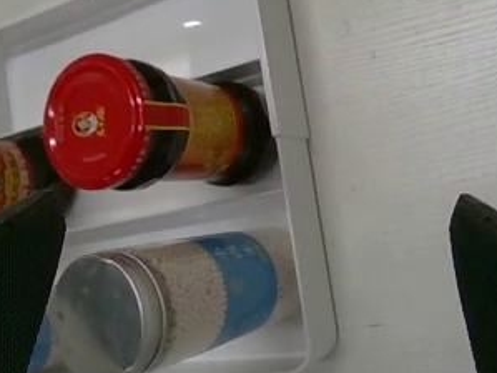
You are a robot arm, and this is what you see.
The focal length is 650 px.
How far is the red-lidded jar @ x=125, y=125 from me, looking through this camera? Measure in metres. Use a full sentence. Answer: The distance from the camera to the red-lidded jar @ x=125, y=125 is 0.298 metres.
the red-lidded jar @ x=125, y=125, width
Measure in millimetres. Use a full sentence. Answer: Side to side, the width of the red-lidded jar @ x=125, y=125 is about 52 millimetres.
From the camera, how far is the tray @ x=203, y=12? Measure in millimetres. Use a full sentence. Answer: Along the camera's viewing axis, the tray @ x=203, y=12 is 447 millimetres out.
